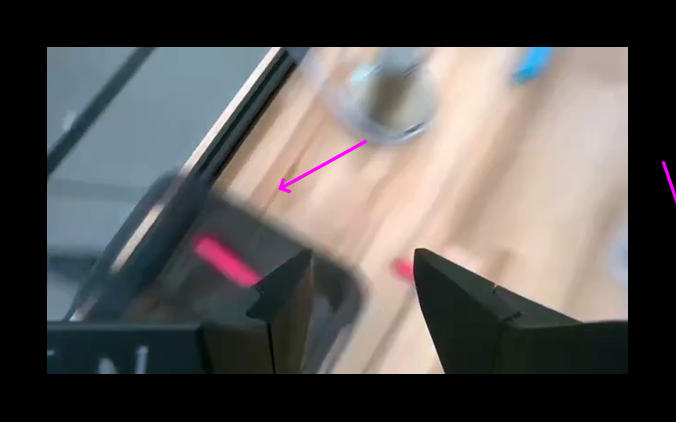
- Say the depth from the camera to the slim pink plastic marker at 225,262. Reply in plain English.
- Measured from the camera, the slim pink plastic marker at 225,262 is 11.8 inches away.
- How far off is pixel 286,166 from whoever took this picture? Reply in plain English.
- Along the camera's viewing axis, pixel 286,166 is 12.7 inches out.
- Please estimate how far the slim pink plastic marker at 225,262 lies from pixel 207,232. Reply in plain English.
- The distance separating the slim pink plastic marker at 225,262 and pixel 207,232 is roughly 1.5 inches.
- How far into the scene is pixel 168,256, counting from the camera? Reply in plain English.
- From where the picture was taken, pixel 168,256 is about 11.6 inches away.
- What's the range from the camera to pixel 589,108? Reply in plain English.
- Looking through the camera, pixel 589,108 is about 13.4 inches away.
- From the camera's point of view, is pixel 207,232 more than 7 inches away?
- yes
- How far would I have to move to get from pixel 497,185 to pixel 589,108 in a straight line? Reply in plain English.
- The distance separating pixel 497,185 and pixel 589,108 is roughly 5.9 inches.
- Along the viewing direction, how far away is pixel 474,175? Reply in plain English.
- As far as I can tell, pixel 474,175 is 12.8 inches from the camera.
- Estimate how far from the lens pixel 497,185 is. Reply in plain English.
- The depth at pixel 497,185 is 12.7 inches.
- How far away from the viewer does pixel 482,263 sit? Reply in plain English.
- The depth at pixel 482,263 is 12.1 inches.
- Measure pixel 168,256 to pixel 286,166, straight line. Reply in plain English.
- Pixel 168,256 and pixel 286,166 sit about 6.0 inches from each other.
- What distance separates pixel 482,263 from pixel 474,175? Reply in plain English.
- In the real scene, pixel 482,263 and pixel 474,175 are separated by 3.8 inches, point to point.
